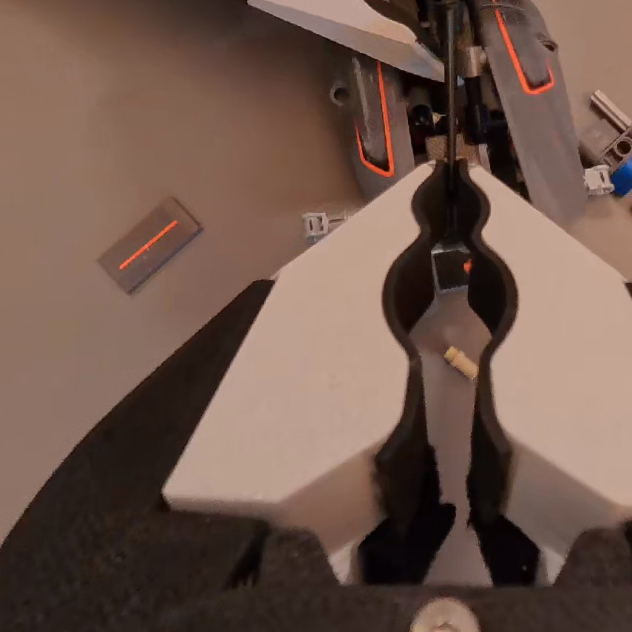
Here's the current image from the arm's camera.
[request] Camera distance of the thin black rod at column 450, row 72, in millimetres? Digits only.
[reply] 139
[request] If you stretched a string from the thin black rod at column 450, row 72 straight to the dark grey lego assembly at column 518, row 68, how long would it be, in millimetres? Digits only.
[reply] 22
[request] Kindly provide the distance between pixel column 187, row 223 and pixel column 190, row 58. (Unit: millimetres) Digits only.
[reply] 63
[request] Pixel column 85, row 0 from pixel column 373, row 9, distance, in millimetres? Digits only.
[reply] 135
[request] How far does the dark grey lego assembly at column 518, row 68 lie from the point of view of this shot, in millimetres? Digits only.
[reply] 144
[request] What's the spatial distance between pixel column 297, row 526 and pixel column 10, row 69, in millimetres? Digits only.
[reply] 230
